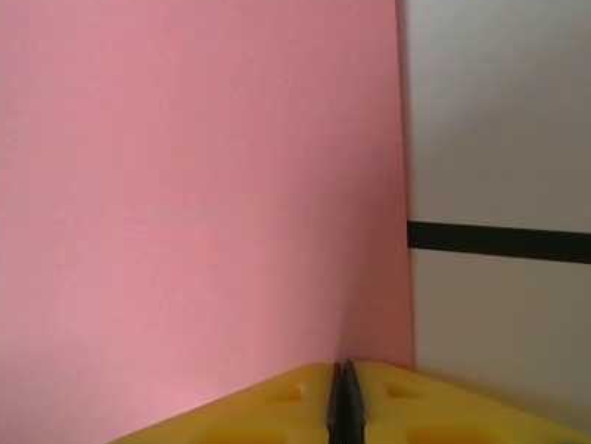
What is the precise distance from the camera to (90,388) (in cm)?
13.1

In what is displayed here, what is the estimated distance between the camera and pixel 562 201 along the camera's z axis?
0.071 m

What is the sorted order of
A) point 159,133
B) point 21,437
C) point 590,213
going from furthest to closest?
point 21,437 → point 159,133 → point 590,213

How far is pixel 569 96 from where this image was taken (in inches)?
2.66

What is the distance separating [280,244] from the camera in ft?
0.313

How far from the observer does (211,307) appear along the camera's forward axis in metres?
0.106

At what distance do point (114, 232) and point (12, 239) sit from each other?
3.4 cm

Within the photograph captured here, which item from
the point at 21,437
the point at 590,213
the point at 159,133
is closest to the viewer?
the point at 590,213

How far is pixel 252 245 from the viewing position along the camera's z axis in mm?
98

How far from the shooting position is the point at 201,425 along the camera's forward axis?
0.241 feet

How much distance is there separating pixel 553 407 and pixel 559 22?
0.166 feet

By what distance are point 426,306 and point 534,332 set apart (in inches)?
0.60

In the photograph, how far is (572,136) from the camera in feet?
0.225

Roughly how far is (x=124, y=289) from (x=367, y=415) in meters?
0.063

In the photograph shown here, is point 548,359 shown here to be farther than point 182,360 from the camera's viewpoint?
No

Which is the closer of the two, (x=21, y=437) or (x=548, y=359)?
(x=548, y=359)

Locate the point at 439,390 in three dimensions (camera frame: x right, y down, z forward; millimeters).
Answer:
(19, 22, 79)

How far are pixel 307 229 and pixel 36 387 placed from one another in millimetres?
88

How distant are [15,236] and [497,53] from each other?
11.0 cm

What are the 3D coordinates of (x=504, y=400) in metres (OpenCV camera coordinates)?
(0.029, 0.025, 0.082)

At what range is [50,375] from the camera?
13.8 centimetres

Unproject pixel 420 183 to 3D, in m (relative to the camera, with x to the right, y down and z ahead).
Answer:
(0.018, -0.005, 0.081)

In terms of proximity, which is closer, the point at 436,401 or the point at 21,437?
the point at 436,401
